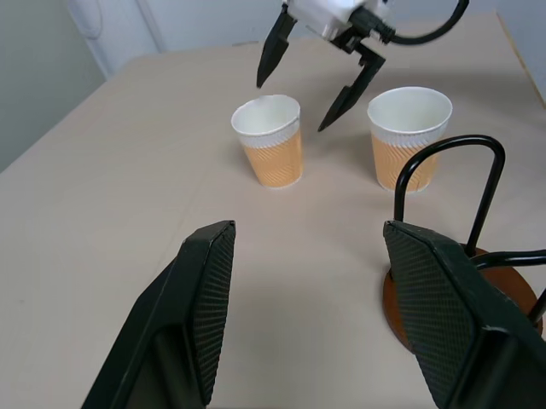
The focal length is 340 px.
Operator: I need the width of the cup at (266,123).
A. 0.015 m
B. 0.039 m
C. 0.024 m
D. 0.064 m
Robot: D
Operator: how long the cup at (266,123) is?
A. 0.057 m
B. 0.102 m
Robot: B
